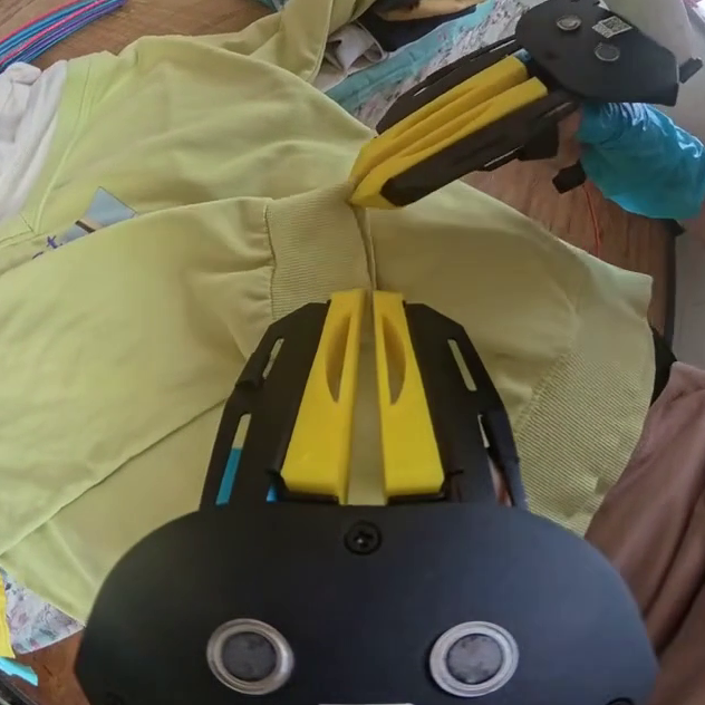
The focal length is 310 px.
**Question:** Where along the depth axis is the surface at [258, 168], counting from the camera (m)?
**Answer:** 0.253 m

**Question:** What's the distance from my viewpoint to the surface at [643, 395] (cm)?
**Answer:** 16.7 cm

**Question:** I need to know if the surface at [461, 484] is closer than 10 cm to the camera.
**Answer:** yes

